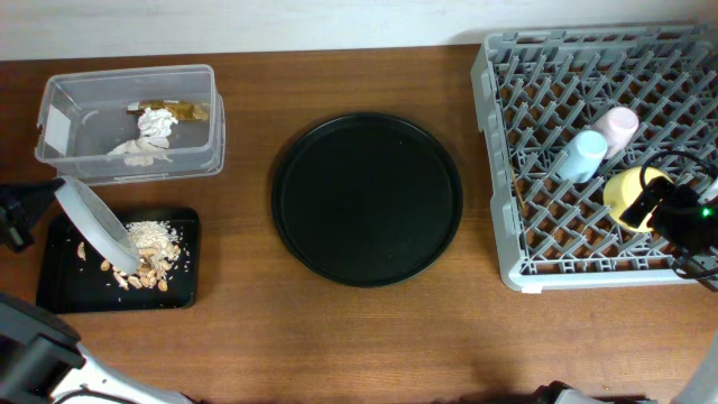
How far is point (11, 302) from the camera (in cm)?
48.4
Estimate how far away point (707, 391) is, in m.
0.394
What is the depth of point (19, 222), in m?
0.667
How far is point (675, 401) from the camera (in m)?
0.419
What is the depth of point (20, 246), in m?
0.679
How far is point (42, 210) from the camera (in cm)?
69.3
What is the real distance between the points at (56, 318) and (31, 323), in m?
0.060
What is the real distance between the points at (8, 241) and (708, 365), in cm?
79.5
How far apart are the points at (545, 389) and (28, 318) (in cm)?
63.1
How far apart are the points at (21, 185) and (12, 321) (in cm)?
29.3
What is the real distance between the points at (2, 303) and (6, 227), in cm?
23.3
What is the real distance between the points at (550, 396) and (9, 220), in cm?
75.3
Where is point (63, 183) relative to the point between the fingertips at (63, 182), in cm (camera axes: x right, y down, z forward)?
0.5, 0.2, -0.8
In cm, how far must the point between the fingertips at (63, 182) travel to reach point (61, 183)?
1.1
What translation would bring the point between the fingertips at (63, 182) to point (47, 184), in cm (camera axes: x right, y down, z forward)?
-1.5, 0.4, -1.3
